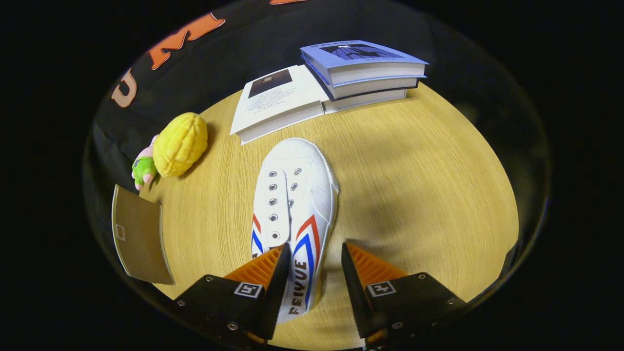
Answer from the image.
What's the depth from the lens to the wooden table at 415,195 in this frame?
Looks like 172 mm.
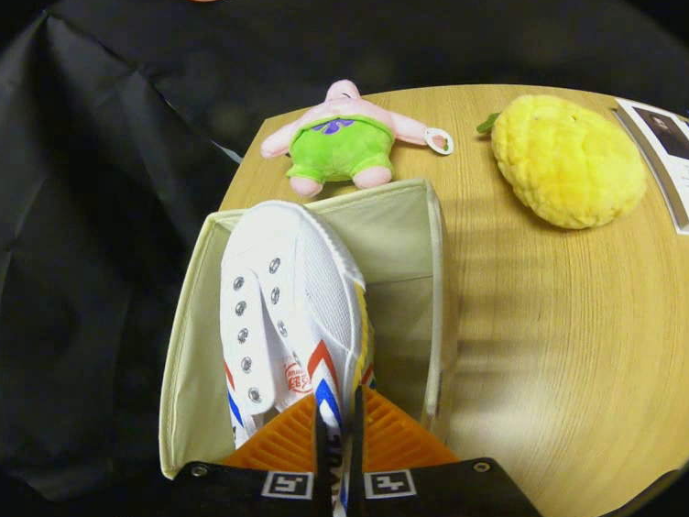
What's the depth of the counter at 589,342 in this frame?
Looks like 236 mm.
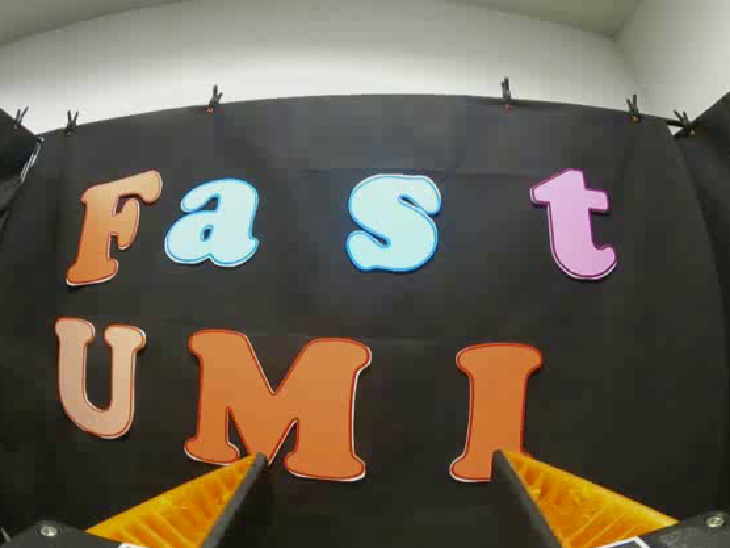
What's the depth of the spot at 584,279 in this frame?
Looks like 760 mm.
